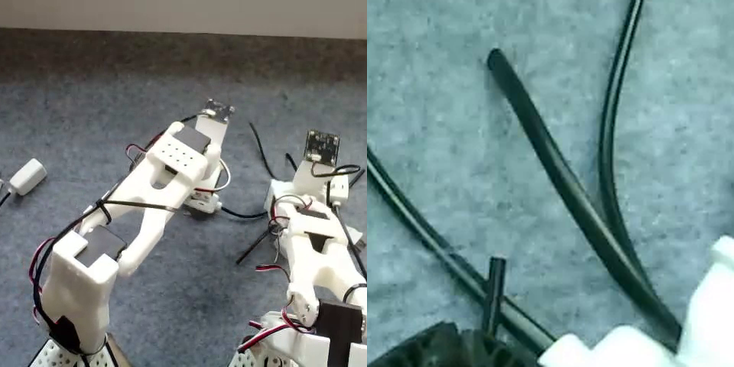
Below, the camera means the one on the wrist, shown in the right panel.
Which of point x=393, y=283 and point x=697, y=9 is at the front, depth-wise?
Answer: point x=393, y=283
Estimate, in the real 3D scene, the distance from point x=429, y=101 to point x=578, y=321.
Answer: about 6.4 cm
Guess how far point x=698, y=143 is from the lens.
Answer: about 15.3 cm
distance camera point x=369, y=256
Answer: about 14.2 cm
